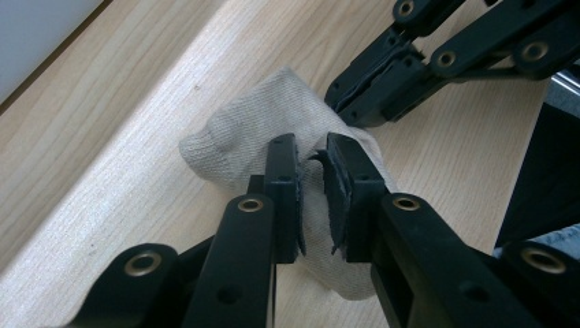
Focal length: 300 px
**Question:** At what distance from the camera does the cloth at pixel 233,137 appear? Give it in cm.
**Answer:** 9.7

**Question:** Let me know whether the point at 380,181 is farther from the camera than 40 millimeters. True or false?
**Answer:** True.

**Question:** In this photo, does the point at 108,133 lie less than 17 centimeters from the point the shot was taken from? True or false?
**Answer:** True.

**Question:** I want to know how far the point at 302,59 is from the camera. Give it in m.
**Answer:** 0.152

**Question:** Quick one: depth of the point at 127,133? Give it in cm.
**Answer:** 13.2

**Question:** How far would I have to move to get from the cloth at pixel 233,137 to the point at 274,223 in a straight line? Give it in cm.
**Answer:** 3.9

